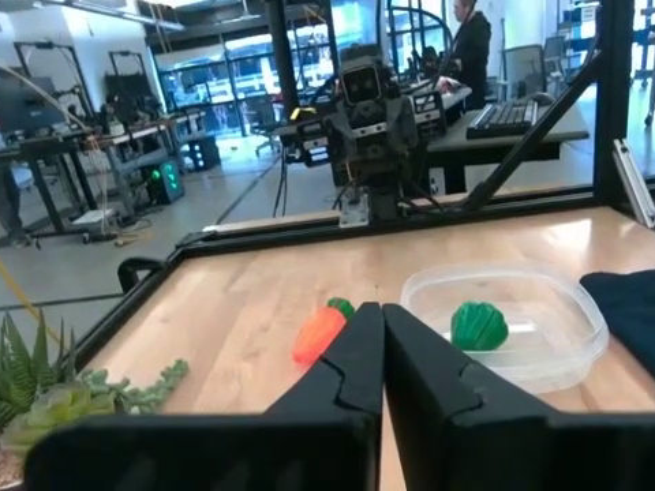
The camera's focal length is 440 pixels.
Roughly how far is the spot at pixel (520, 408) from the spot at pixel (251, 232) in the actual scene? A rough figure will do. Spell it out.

Eighty centimetres.

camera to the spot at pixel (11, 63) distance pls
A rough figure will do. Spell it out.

Four hundred thirty-nine centimetres.

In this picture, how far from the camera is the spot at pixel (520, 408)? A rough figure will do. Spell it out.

Six centimetres.

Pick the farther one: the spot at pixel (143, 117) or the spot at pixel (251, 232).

The spot at pixel (143, 117).

